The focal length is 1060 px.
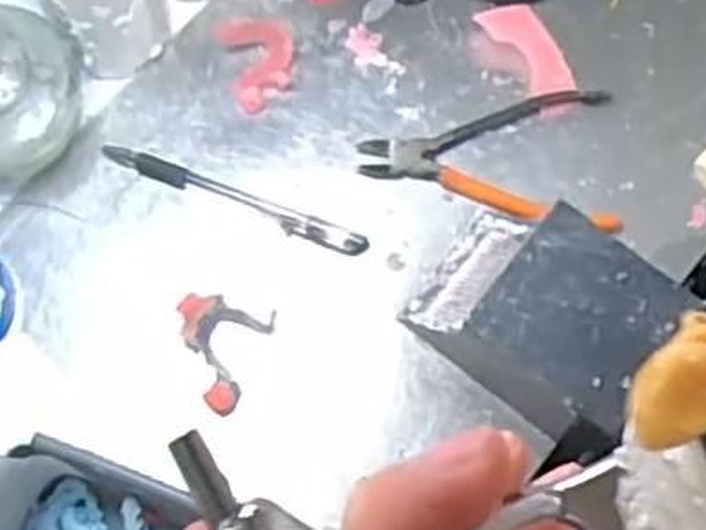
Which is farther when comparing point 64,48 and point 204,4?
point 204,4

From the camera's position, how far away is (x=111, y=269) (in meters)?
0.595

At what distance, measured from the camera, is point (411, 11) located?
64.6 centimetres

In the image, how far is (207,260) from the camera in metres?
0.593

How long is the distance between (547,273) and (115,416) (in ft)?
0.784

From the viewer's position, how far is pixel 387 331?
0.591 m

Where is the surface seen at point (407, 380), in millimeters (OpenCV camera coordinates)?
(30, 64, 584)

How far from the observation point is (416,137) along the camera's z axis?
620 mm

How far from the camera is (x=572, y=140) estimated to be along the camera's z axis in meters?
0.622

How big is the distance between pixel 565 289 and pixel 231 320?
0.186 m

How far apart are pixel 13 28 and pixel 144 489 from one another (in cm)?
25.2

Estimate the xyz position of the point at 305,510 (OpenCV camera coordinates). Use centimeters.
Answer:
(-2.5, 12.9, 55.2)

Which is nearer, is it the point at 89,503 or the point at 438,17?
the point at 89,503

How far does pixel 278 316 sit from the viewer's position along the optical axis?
0.588 metres

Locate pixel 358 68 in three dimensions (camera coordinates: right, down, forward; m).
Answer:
(0.003, -0.117, 0.636)

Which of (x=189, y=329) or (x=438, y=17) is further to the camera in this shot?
(x=438, y=17)

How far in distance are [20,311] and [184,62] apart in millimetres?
173

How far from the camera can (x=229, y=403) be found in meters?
0.568

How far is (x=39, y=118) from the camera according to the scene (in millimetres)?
567

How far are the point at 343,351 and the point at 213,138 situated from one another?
0.482ft

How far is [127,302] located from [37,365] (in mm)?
59
